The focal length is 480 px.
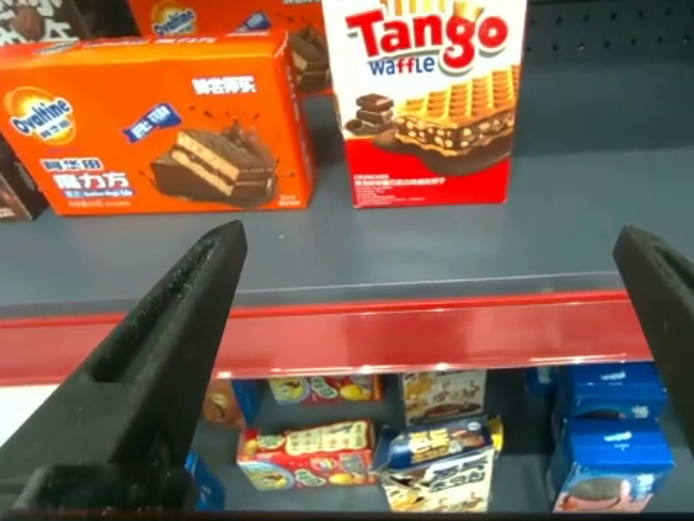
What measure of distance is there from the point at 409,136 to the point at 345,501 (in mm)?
452

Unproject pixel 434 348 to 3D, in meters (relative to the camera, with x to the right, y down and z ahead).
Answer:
(0.046, 0.046, 0.248)

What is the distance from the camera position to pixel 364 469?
1.745 ft

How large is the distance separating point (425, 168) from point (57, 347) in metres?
0.224

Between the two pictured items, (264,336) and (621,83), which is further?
(621,83)

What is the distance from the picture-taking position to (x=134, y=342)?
87mm

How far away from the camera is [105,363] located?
0.272 ft

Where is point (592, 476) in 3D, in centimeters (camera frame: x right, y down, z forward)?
(24.0, 21.1, 44.4)

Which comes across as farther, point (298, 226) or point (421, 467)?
point (421, 467)

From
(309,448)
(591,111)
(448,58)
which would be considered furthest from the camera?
(309,448)

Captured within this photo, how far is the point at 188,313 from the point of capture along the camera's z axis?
9.3 centimetres

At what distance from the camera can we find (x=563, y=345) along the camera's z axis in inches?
9.55

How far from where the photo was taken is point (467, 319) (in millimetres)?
242

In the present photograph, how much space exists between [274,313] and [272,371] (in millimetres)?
34

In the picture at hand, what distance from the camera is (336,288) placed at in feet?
0.828

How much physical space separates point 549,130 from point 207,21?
0.939 feet

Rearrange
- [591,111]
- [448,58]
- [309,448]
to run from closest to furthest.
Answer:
1. [448,58]
2. [591,111]
3. [309,448]

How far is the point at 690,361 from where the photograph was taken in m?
0.085

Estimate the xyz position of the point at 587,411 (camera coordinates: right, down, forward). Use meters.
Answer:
(0.253, 0.159, 0.482)

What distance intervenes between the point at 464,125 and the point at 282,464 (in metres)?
0.420

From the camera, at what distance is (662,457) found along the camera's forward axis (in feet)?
1.416

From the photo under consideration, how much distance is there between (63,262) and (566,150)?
33.5 cm

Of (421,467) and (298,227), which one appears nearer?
(298,227)
